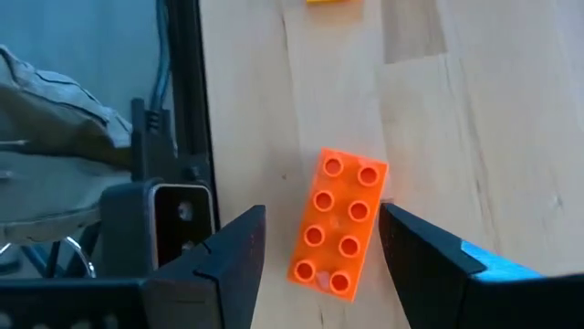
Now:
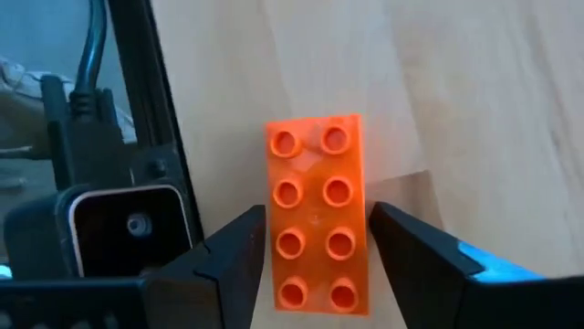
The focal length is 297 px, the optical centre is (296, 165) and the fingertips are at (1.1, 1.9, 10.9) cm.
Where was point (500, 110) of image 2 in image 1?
[444, 161]
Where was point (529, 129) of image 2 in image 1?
[462, 177]
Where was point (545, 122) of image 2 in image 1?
[472, 174]
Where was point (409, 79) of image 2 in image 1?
[386, 131]
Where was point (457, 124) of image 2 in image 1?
[415, 167]
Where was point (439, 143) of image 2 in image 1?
[402, 178]
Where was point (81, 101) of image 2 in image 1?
[152, 118]
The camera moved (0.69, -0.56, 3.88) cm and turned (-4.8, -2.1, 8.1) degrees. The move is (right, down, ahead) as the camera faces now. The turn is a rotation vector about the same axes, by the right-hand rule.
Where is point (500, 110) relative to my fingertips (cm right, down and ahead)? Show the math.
Same point in image 1: (444, 161)
Lens distortion: small
Without the rotation = (444, 161) rotated by (4.8, 2.1, -8.1) degrees = (455, 114)
Disparity in x = 455 - 500 = -45 px
Pixels from centre = 455 - 296 = 159 px
Depth = (focal length * move right - pixels from centre * move ahead) / disparity = (297 * 0.69 - 159 * 3.88) / (-45) = (204.93 - 616.92) / (-45) = -411.99 / (-45) = 9.2 cm
Right of the camera = (x - centre x) * depth / focal length = (500 - 296) * 9.2 / 297 = 6.3 cm
Down from the camera = (y - centre y) * depth / focal length = (110 - 165) * 9.2 / 297 = -1.7 cm
Offset = (right, down, depth) - fingertips = (6.3, -1.7, 9.2) - (1.1, 1.9, 10.9) = (5.2, -3.6, -1.7) cm
If I closed now, would that point be between the fingertips? no
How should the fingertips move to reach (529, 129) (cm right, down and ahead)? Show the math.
Same point in image 1: (462, 177)
Lens distortion: small
Without the rotation = (462, 177) rotated by (4.8, 2.1, -8.1) degrees = (475, 127)
Disparity in x = 475 - 529 = -54 px
Pixels from centre = 475 - 296 = 179 px
Depth = (focal length * move right - pixels from centre * move ahead) / disparity = (297 * 0.69 - 179 * 3.88) / (-54) = (204.93 - 694.52) / (-54) = -489.59 / (-54) = 9.1 cm
Right of the camera = (x - centre x) * depth / focal length = (529 - 296) * 9.1 / 297 = 7.1 cm
Down from the camera = (y - centre y) * depth / focal length = (129 - 165) * 9.1 / 297 = -1.1 cm
Offset = (right, down, depth) - fingertips = (7.1, -1.1, 9.1) - (1.1, 1.9, 10.9) = (6.0, -3.0, -1.8) cm
If I closed now, would that point be between the fingertips? no
